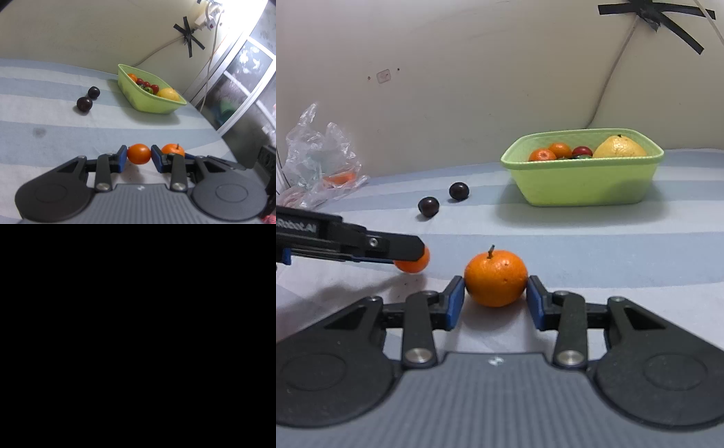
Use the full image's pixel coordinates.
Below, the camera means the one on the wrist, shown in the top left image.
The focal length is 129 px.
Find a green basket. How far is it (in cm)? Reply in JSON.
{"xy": [155, 99], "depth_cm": 24.9}
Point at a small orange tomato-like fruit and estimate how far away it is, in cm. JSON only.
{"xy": [138, 153], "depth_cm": 13.3}
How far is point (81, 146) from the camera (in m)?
0.15
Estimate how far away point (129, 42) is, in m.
0.35
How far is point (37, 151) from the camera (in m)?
0.11
